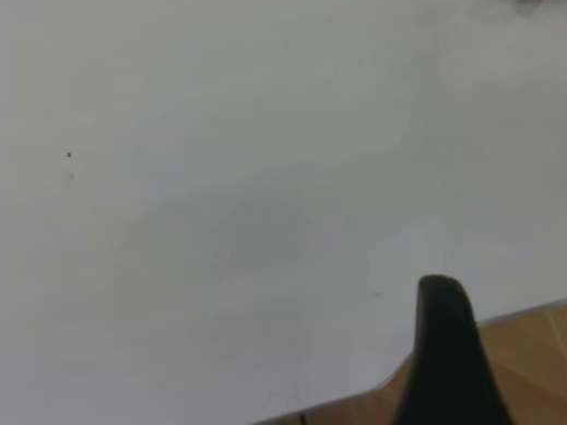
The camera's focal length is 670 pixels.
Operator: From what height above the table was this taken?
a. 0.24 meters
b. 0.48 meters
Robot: b
